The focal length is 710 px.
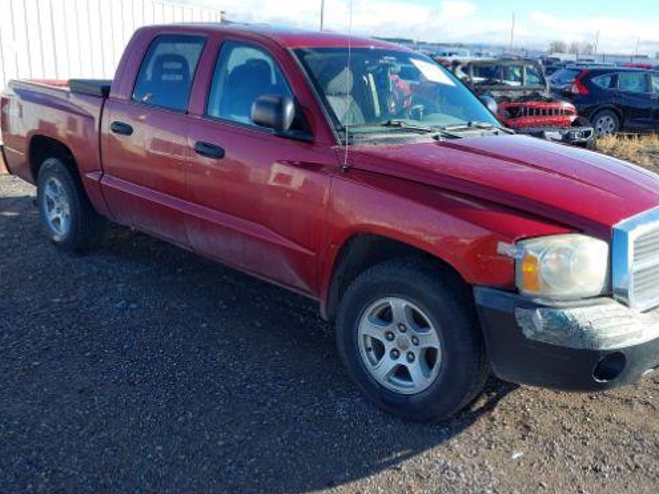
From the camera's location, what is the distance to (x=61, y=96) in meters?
5.80

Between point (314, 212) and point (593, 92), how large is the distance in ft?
45.7

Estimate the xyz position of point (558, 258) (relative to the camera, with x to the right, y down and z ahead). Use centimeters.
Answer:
(99, 5, 301)

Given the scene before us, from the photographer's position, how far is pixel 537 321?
9.78 ft

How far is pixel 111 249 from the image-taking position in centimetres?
628

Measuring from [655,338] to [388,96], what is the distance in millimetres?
2151

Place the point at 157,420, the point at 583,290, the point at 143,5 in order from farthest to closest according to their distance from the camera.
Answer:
the point at 143,5, the point at 157,420, the point at 583,290

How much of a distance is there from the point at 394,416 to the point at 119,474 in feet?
4.46

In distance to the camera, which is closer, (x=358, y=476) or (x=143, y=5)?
(x=358, y=476)

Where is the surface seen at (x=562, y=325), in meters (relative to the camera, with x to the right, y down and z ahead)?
(0.99, 0.33, 2.96)

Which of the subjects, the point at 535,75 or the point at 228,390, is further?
the point at 535,75

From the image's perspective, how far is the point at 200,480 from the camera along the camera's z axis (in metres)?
3.15

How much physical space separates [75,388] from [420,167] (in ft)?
7.21

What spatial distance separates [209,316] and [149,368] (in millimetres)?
816

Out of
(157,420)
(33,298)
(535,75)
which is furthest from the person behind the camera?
(535,75)

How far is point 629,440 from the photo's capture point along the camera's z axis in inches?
138

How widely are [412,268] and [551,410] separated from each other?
1160mm

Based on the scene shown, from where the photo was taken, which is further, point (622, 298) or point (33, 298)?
point (33, 298)

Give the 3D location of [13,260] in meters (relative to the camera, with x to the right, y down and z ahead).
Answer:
(-2.60, 0.11, 6.00)

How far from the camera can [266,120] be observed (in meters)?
3.85

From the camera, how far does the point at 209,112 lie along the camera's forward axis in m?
4.53

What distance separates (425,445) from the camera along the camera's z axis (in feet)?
11.3

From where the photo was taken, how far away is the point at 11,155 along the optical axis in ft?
21.5
